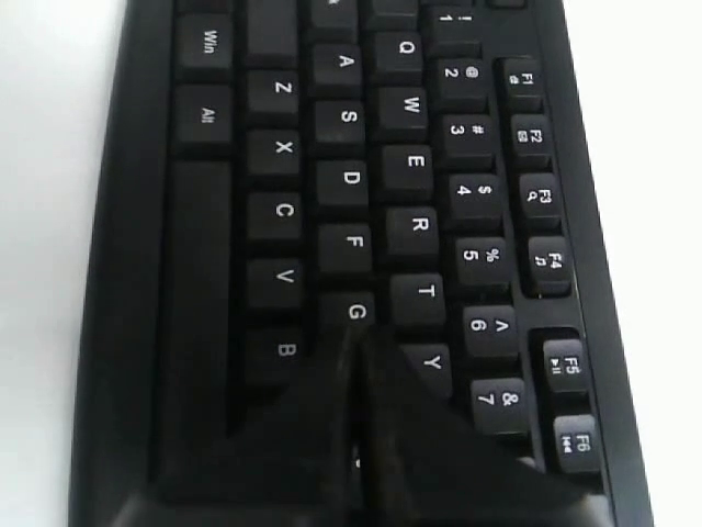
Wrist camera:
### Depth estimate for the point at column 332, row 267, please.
0.145 metres

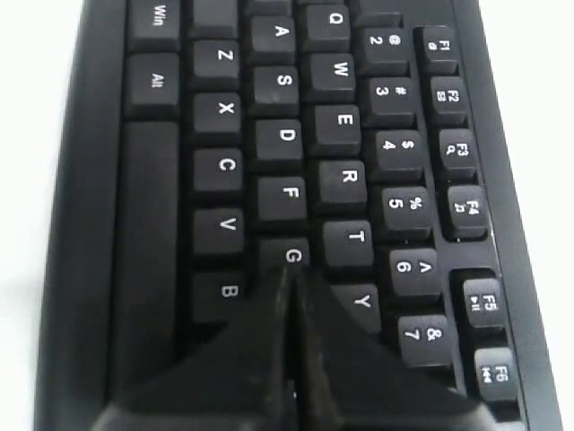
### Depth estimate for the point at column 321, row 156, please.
0.140 metres

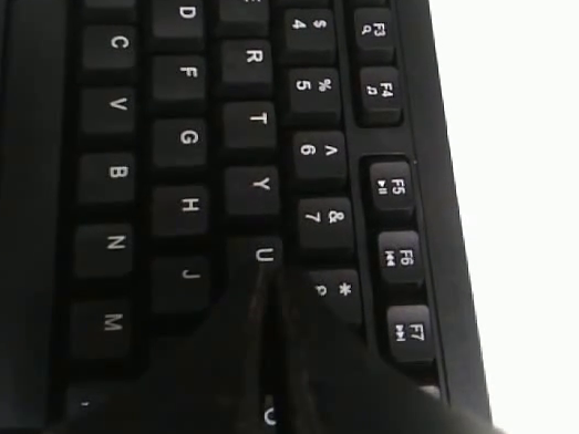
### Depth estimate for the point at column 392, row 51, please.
0.158 metres

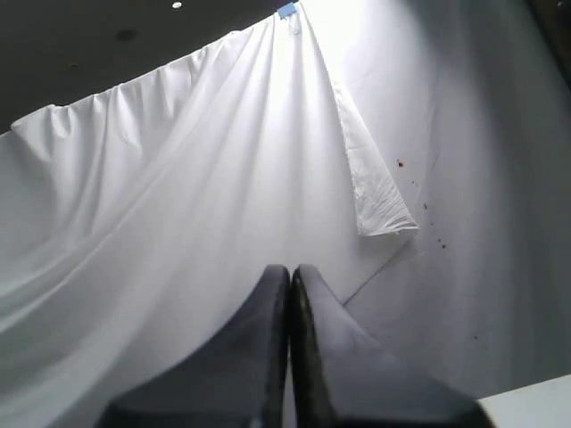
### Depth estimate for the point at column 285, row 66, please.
1.204 metres

